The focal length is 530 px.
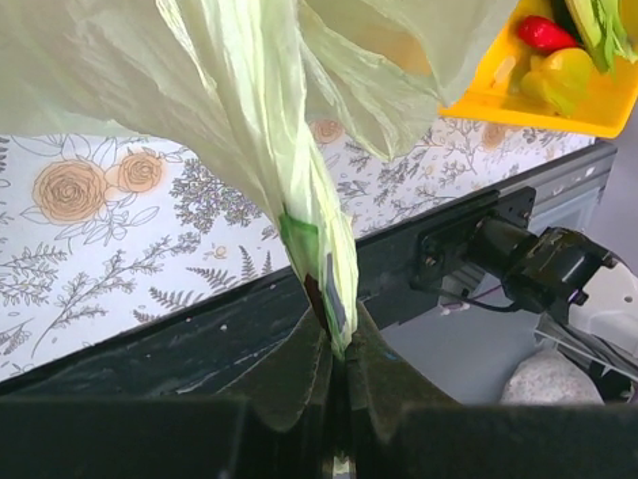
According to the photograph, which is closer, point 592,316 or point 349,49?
point 349,49

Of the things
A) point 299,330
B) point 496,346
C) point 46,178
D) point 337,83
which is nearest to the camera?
point 299,330

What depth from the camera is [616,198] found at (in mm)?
755

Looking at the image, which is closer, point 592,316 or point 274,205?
point 274,205

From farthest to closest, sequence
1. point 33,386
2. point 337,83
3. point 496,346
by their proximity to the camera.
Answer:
point 496,346 → point 33,386 → point 337,83

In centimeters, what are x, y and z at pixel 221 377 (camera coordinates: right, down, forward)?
(-8.3, 11.9, 46.0)

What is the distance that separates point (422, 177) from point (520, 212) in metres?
0.20

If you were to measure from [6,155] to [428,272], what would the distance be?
0.41 m

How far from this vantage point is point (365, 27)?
258mm

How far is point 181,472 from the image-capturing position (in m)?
0.03

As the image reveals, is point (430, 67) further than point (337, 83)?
No

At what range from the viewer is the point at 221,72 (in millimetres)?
115

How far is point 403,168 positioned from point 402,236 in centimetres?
7.5

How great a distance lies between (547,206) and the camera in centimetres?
69.1

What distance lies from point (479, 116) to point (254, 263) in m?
0.21

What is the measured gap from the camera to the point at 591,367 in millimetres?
866

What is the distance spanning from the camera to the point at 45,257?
1.060 feet

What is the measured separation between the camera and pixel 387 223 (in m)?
0.50

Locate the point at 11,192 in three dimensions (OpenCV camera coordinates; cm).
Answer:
(-16.7, -2.6, 29.5)

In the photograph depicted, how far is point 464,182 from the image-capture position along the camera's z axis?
1.805 feet

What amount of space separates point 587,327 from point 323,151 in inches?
11.71

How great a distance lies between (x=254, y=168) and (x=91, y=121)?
212 millimetres

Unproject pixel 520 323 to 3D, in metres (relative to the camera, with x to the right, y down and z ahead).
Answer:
(0.314, 0.131, 0.811)
